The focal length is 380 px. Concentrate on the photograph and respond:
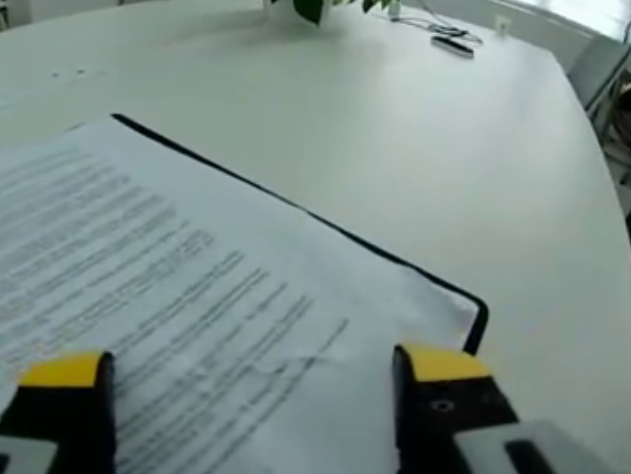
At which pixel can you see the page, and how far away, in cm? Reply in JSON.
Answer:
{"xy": [161, 268], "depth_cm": 15.5}

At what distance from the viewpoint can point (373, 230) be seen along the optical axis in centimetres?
21.6

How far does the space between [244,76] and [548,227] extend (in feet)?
1.123

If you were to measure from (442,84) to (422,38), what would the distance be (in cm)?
39.9

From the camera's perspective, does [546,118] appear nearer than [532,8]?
Yes

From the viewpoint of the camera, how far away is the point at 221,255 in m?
0.166

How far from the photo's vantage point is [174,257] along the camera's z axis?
160 millimetres

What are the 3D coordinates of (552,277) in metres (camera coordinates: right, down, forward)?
(0.148, 0.031, 0.204)

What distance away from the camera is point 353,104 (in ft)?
1.201

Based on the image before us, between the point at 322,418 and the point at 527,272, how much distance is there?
6.16 inches

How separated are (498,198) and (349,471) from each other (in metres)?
0.227

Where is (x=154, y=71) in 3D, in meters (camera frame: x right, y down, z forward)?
(-0.184, -0.190, 0.382)

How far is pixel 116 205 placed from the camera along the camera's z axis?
0.587 ft

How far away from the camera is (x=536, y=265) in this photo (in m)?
0.212

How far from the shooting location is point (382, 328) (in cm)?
14.9

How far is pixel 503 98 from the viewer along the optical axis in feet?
1.609

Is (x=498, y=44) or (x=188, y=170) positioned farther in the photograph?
(x=498, y=44)

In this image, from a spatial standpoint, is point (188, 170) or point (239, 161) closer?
point (188, 170)
